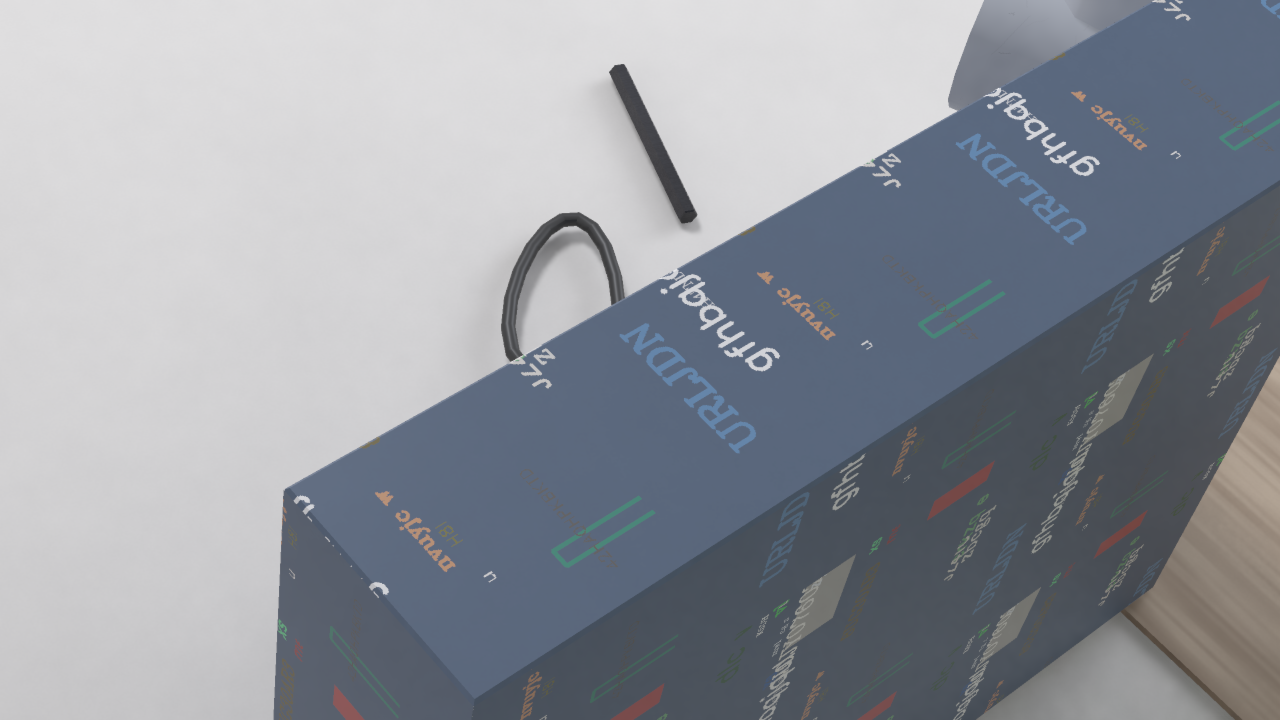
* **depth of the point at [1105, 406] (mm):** 562
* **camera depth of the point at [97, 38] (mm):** 812
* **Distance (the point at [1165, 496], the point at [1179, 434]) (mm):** 39
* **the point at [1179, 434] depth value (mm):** 624
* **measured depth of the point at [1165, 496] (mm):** 659
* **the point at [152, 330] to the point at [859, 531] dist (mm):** 309
